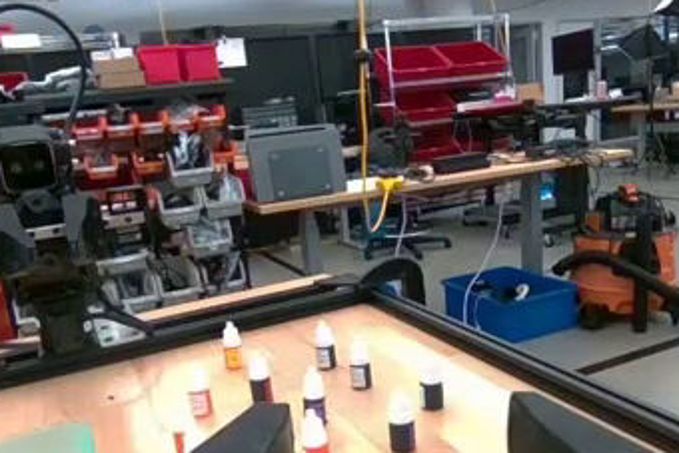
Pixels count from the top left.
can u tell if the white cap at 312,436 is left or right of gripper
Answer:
Left.
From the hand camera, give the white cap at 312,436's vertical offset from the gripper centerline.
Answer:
Down by 187 mm.
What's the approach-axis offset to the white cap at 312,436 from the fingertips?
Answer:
295 mm.
